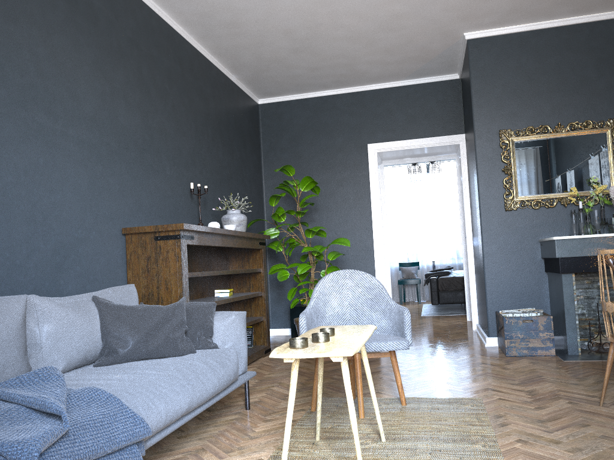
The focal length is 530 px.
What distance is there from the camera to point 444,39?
17.2 feet

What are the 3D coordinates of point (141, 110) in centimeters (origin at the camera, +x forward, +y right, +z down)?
(396, -123, -95)

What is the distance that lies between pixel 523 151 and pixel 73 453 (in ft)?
15.1

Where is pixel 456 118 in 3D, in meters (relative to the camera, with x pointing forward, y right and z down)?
(6.25, 1.76, -1.41)

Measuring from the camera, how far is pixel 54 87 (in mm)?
3031

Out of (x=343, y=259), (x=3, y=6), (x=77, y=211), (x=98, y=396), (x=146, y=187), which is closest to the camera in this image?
(x=98, y=396)

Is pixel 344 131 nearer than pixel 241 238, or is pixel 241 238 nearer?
pixel 241 238

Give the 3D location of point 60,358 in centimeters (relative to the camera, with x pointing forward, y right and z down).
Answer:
(239, -111, 54)

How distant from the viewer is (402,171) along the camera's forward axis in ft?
35.7

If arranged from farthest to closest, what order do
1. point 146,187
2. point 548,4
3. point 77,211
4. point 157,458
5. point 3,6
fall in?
point 548,4 → point 146,187 → point 77,211 → point 3,6 → point 157,458

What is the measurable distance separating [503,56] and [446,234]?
5.85 metres

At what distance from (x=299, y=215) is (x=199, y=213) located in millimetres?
1126

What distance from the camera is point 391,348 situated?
295 cm

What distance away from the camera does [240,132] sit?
6079mm

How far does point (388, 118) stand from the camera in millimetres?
6429

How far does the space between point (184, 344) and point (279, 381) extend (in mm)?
1334

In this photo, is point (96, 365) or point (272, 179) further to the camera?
point (272, 179)

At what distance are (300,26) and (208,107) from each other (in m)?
1.18

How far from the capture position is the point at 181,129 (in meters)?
4.60

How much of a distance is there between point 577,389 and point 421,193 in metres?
7.74

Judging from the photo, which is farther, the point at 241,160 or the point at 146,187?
the point at 241,160

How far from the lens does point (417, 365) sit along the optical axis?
428 cm

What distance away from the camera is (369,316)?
10.8 ft
